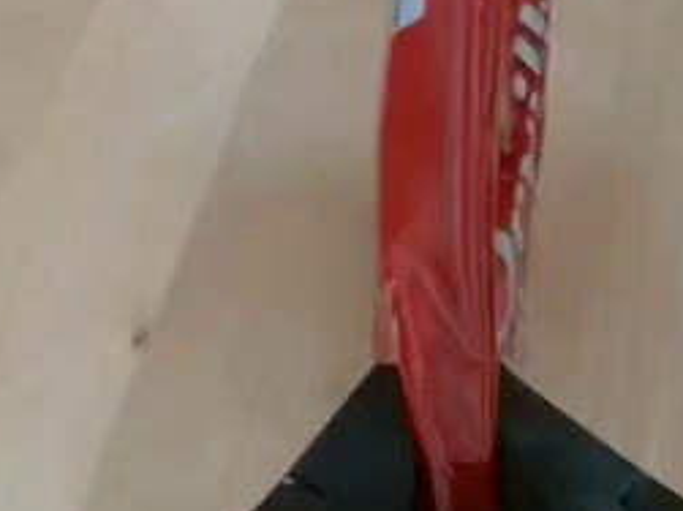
Which of pixel 521,455 or pixel 635,167 is the shorter distance from the camera? pixel 521,455
I'm wondering how far pixel 167,390 is from pixel 521,455. Answer in millimeters. Just the number. 125
Is it pixel 77,131 or pixel 423,216 that's farther from the camera? pixel 77,131
For this photo, is pixel 556,428 or pixel 194,159 closer to the camera? pixel 556,428
If I'm looking through this camera, how far away is pixel 167,390? Answer in millimeters. Just the number. 191
Estimate, in the real 3D scene, the distance from pixel 194,159 to pixel 423,216. Answer in millimeters. Just the number. 128
